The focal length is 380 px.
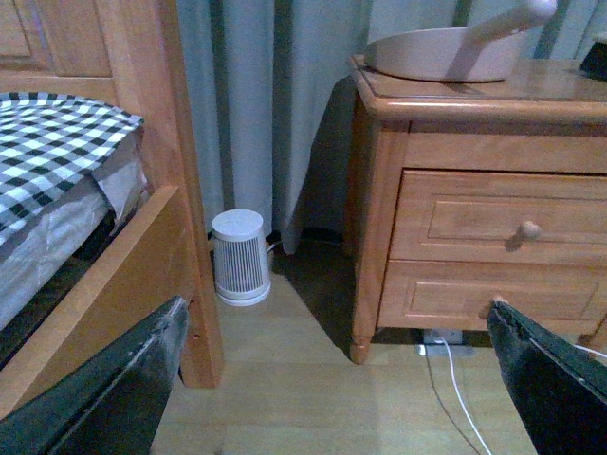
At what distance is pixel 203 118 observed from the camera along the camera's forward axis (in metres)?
0.813

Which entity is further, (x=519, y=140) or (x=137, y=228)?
(x=519, y=140)

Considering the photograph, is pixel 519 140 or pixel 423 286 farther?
pixel 423 286

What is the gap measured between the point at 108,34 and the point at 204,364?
49.3 centimetres

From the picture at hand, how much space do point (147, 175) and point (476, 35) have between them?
442mm

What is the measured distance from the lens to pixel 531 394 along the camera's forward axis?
0.272 ft

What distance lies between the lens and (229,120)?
0.816 metres

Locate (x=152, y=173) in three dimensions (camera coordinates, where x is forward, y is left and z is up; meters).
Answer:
(0.449, 0.180, 0.070)

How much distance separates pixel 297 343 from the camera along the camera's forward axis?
30.33 inches

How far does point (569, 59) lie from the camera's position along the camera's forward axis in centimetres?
72.3

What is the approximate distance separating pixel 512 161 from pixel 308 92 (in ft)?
1.346

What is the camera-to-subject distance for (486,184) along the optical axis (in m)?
0.490

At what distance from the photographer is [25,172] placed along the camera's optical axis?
0.265 meters

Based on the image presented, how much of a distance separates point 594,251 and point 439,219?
0.729 feet

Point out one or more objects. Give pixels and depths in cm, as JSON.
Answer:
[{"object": "floor", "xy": [313, 380], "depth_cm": 69.8}, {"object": "bed", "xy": [57, 171], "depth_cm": 28.2}, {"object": "bin", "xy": [239, 257], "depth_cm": 82.7}]

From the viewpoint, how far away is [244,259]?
2.728 ft

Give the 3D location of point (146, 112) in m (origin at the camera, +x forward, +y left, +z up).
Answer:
(0.409, 0.170, 0.131)
